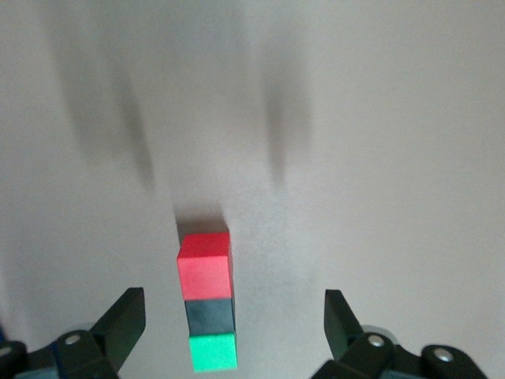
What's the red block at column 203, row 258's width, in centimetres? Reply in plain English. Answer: The span of the red block at column 203, row 258 from edge to edge is 3.0 centimetres.
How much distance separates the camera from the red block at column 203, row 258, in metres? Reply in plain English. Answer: The red block at column 203, row 258 is at a depth of 0.173 metres.
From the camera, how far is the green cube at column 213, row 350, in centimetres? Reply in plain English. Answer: The green cube at column 213, row 350 lies at roughly 18.5 centimetres from the camera.
